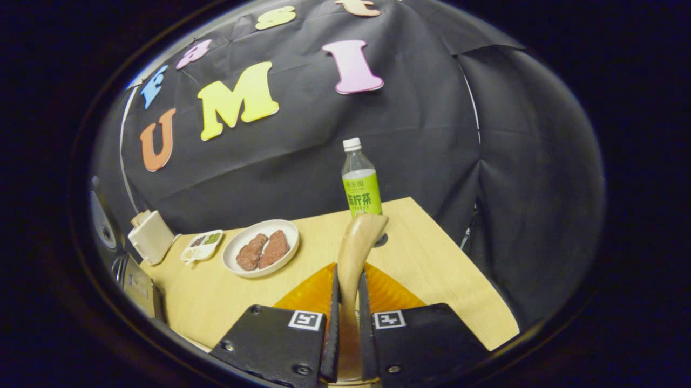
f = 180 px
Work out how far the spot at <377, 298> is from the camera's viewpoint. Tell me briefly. Roughly 8.5 centimetres.
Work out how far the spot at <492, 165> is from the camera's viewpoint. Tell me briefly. Its depth is about 49.6 centimetres.
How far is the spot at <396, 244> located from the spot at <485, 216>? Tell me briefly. ~62.0 centimetres
